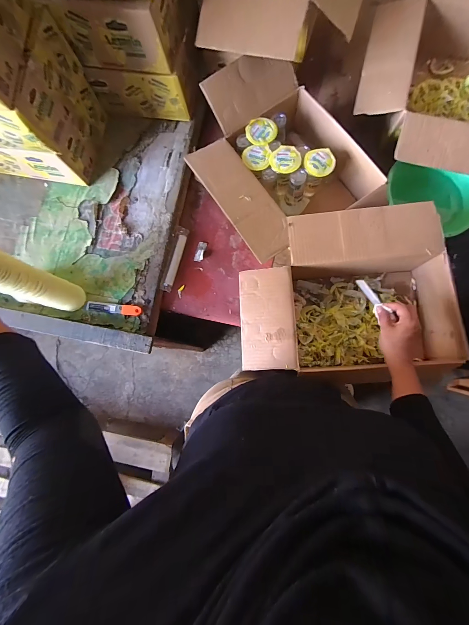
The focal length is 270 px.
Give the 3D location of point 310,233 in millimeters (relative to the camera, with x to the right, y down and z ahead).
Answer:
(173, -181, 607)

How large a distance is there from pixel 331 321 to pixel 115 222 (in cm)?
65.0

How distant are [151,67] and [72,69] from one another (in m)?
0.20

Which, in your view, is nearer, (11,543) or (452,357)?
(11,543)

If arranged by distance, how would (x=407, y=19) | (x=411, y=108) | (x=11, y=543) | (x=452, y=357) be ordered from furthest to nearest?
(x=411, y=108) > (x=407, y=19) > (x=452, y=357) > (x=11, y=543)

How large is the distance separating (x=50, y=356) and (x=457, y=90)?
6.162 feet

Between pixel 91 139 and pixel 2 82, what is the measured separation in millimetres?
257

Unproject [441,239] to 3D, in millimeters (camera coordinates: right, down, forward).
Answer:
(445, -157, 573)

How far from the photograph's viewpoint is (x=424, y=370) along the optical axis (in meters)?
1.34

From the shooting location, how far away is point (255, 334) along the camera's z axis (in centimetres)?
59.4

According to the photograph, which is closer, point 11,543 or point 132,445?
point 11,543

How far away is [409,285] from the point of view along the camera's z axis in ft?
2.27

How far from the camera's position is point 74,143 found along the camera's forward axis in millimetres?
696

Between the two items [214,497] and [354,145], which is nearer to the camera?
[214,497]

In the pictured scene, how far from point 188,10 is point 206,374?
127.3 cm

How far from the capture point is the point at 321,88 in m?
0.79

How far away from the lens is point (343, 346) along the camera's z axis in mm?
659

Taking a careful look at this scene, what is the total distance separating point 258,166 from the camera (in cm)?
65.8

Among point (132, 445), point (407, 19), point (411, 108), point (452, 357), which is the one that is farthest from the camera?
point (132, 445)

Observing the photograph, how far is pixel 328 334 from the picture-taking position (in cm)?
67.2

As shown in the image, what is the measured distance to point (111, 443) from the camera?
1235 millimetres

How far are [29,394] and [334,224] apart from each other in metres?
0.63

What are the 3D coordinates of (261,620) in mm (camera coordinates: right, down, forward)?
(14, 158, 137)
